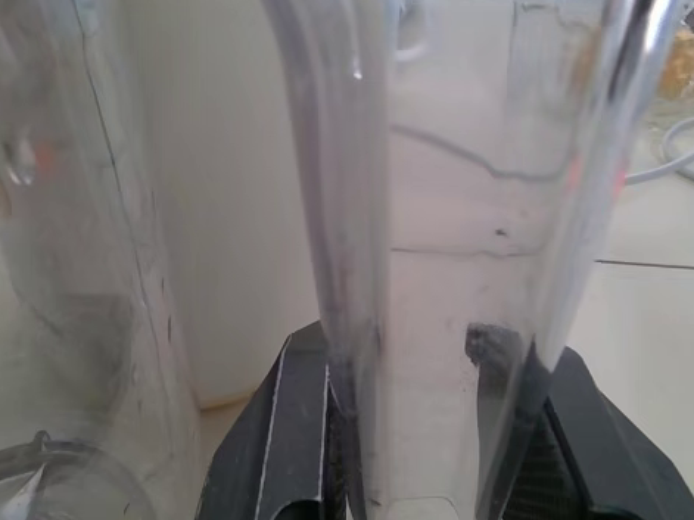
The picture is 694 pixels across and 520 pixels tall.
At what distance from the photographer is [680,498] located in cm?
6.1

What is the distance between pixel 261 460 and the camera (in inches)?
2.38

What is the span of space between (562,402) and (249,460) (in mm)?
36

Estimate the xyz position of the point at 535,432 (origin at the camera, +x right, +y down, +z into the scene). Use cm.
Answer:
(2.2, 2.0, 6.8)

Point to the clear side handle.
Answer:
[436,229]

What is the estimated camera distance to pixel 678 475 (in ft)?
0.21

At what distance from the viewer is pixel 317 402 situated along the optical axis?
0.07 m

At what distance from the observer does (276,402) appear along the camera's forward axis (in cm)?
6.6

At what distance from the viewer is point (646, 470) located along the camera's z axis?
0.206 ft

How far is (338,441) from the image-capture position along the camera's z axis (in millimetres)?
69

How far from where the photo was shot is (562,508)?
6.1 cm

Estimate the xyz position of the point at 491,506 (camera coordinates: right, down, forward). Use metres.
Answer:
(0.019, 0.032, 0.075)
